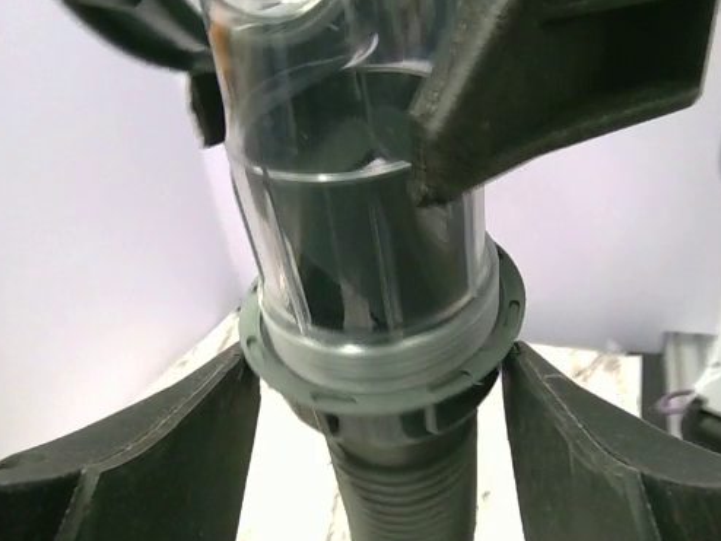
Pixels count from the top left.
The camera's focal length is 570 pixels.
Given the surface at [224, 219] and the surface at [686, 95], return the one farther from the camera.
It would be the surface at [224, 219].

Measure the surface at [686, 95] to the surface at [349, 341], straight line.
Best guess: 9.1 centimeters.

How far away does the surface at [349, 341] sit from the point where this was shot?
Roughly 11.4 centimeters.

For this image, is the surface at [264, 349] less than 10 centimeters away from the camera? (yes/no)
No

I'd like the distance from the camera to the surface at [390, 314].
Depth: 11.1 centimeters.

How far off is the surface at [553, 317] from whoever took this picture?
Depth: 87.0 centimeters.

